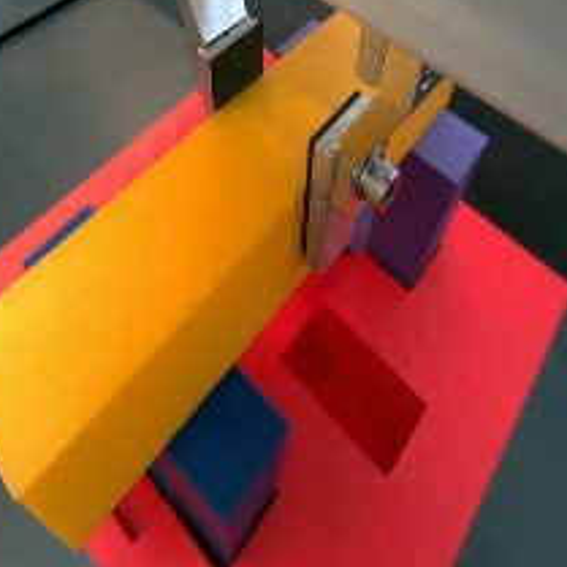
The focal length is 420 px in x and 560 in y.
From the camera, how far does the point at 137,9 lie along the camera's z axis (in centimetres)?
40.3

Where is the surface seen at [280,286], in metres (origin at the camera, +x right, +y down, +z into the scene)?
(-0.001, 0.001, 0.131)

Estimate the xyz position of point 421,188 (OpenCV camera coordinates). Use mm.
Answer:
(60, -31, 189)

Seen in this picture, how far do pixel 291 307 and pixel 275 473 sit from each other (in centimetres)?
8.4

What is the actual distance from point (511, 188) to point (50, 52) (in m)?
0.385

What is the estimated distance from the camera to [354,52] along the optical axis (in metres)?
0.148

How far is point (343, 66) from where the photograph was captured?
5.69 inches

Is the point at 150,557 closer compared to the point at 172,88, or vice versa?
the point at 150,557

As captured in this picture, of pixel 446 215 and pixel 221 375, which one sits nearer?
pixel 221 375

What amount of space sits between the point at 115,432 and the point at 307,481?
10.1 cm

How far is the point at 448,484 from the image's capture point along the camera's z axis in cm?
18.0

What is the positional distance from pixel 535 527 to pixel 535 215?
150 mm

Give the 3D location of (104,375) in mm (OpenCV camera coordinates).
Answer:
(-39, 15, 90)

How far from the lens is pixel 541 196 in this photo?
28.6 cm

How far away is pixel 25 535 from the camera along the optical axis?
0.202 metres

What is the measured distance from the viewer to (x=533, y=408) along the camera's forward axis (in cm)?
26.2

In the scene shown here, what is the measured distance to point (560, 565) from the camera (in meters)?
0.225

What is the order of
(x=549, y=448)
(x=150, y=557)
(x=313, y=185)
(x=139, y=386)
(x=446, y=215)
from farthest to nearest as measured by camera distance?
(x=549, y=448)
(x=446, y=215)
(x=150, y=557)
(x=313, y=185)
(x=139, y=386)

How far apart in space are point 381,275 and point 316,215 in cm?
11.5

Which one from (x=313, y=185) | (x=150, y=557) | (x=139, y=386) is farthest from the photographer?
(x=150, y=557)

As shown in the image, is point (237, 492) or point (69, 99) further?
point (69, 99)

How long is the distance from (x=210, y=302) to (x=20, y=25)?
15.87 inches

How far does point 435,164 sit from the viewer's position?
181mm
